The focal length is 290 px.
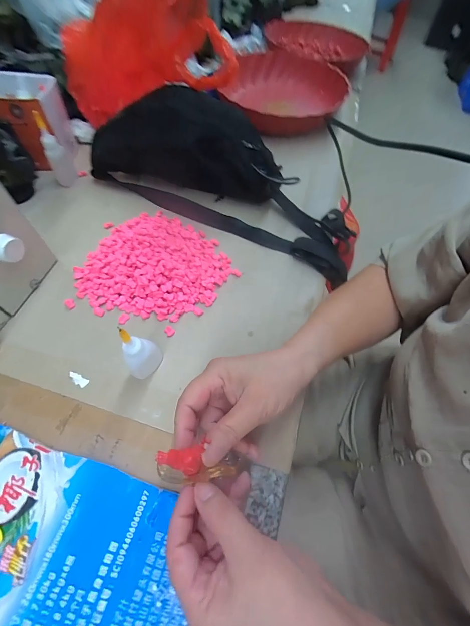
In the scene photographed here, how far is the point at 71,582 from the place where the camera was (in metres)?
0.211

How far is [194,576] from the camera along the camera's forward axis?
0.577ft

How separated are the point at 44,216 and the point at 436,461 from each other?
1.736ft

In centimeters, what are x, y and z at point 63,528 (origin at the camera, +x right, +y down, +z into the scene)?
(-13.6, 17.0, 22.6)

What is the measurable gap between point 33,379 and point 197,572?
227 millimetres

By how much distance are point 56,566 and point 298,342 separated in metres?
0.258

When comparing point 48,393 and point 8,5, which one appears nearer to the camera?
point 48,393

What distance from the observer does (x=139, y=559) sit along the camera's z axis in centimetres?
21.9

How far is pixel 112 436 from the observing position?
264 millimetres

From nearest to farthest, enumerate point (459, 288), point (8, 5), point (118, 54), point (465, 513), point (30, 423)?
point (465, 513)
point (459, 288)
point (30, 423)
point (118, 54)
point (8, 5)

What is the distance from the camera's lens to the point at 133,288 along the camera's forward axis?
329 millimetres

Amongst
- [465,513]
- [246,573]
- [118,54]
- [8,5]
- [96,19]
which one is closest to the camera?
[246,573]

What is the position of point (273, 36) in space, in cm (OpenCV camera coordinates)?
(9.1, -65.9, 68.2)

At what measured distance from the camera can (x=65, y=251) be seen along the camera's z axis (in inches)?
15.24

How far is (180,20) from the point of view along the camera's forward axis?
1.147 ft

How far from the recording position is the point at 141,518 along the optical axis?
0.759ft

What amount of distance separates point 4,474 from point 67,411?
63 millimetres

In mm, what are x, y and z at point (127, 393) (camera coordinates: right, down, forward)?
(-107, 80, 283)

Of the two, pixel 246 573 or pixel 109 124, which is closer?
pixel 246 573

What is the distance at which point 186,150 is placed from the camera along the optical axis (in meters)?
0.356

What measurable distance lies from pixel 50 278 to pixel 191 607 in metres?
0.341

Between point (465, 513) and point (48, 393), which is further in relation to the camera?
point (48, 393)

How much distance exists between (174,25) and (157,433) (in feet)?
1.551
